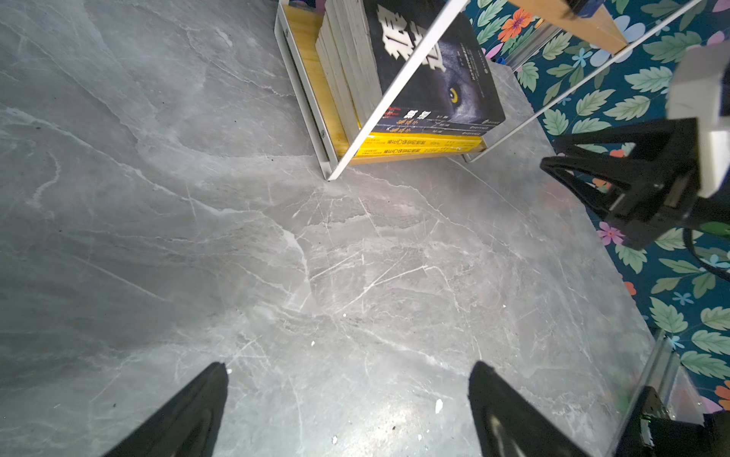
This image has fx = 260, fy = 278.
How far would I have to move to get from the point at (158, 286) to the point at (499, 67) in a straight line in inches? A rough figure will do. Say it as you would aloud.
=> thirty-three inches
Give me the range from the camera to the point at (643, 406). (in inches) A rough figure will do. Say it as you would aloud.
=> seventeen inches
camera to the point at (385, 326) longer than camera to the point at (158, 286)? Reply YES or NO.
=> YES
Checking: how far is the point at (202, 330) from my camera right now in inches? A rough figure will do. Say it as you would aloud.
=> eight inches
farther from camera: the point at (238, 33) than the point at (499, 67)? Reply YES or NO.
=> NO
How far away does the point at (544, 113) sit from the point where this was shot in inches? A rough figure will do. Say it as you would aloud.
=> twenty-eight inches
